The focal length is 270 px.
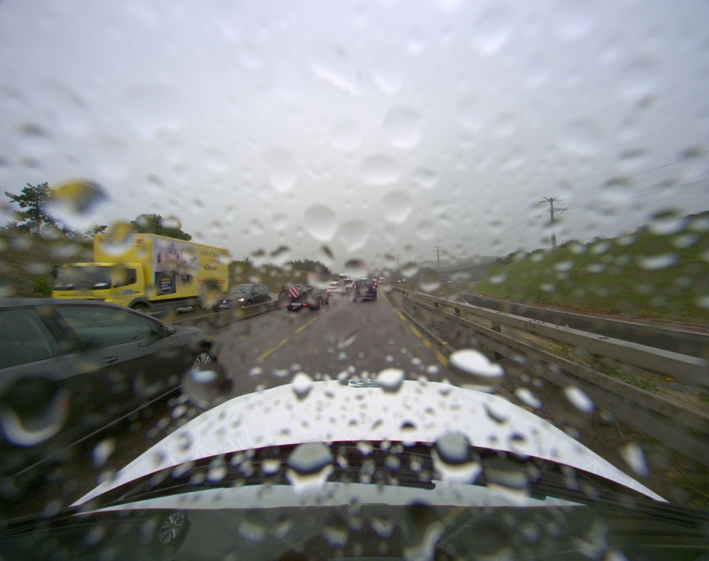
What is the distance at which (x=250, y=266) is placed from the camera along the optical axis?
190 feet

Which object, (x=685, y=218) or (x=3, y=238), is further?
(x=3, y=238)

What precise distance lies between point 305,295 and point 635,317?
11919mm

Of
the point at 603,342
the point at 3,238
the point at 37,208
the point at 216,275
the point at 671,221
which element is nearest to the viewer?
the point at 671,221

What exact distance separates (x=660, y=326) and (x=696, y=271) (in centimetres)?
40

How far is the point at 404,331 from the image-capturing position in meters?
7.57

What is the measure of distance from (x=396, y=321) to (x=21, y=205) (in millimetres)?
56161

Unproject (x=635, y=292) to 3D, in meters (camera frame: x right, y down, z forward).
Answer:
(1.85, 0.09, 1.78)

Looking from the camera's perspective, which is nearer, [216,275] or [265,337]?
[265,337]

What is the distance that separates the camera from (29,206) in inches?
1464

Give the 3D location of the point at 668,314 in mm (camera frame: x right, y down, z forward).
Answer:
(1912, 219, 1641)

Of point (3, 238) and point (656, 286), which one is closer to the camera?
point (656, 286)

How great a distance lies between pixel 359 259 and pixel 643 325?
17.2 metres

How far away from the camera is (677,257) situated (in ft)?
5.65

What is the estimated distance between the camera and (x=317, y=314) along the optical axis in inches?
507

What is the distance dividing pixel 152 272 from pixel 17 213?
45.7m

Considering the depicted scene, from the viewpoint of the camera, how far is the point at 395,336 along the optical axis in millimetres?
7027

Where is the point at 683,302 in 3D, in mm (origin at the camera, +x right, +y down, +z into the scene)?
(2043, 147, 1674)

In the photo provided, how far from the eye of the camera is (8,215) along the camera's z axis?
3630 cm

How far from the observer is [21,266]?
58.8 ft

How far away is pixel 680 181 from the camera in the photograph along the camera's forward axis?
168 centimetres

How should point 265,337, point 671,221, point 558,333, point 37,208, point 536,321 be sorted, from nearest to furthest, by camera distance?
point 671,221, point 558,333, point 536,321, point 265,337, point 37,208

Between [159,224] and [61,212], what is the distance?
22.0 m
